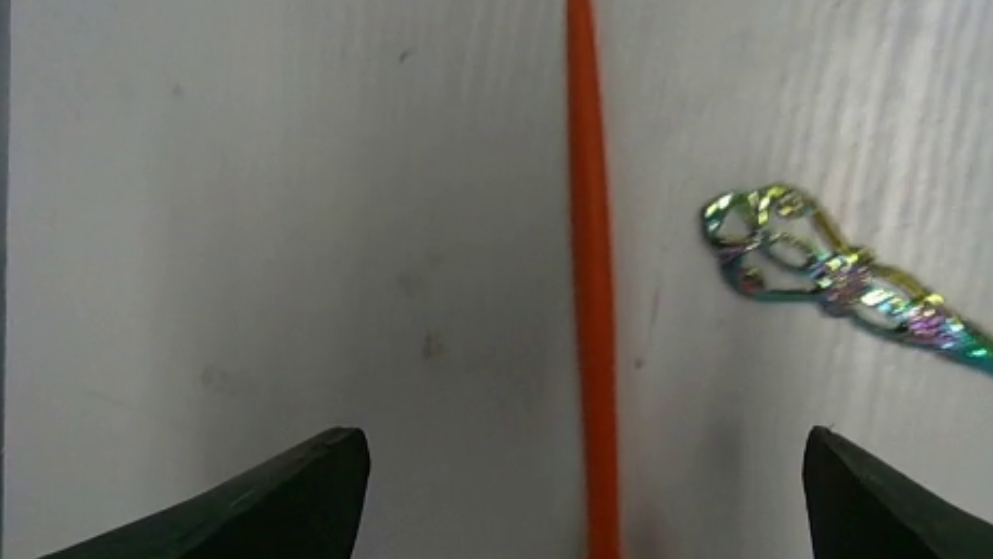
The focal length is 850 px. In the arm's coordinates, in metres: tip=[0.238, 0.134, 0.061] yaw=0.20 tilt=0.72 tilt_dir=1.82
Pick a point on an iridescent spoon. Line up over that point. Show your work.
Iridescent spoon: at (781, 252)
Going straight down, the gripper lands at: (598, 396)
Gap right in the image ≈ 0.040 m
Gap up in the image ≈ 0.034 m
Image right, in the arm's axes = (cos(yaw), sin(yaw)) = (cos(0.20), sin(0.20)) = (0.980, 0.199)
Image up, in the arm's axes = (-sin(yaw), cos(yaw)) = (-0.199, 0.980)
Move = gap right × image right + gap up × image up = 0.040 × (0.980, 0.199) + 0.034 × (-0.199, 0.980) = (0.032, 0.041) m
Target = tip + move = (0.238, 0.134) + (0.032, 0.041) = (0.270, 0.175) m
Length of the move = √(0.032² + 0.041²) = 0.052 m
Lined up to begin with (within 0.02 m)? 0.052 ≥ 0.02, so no
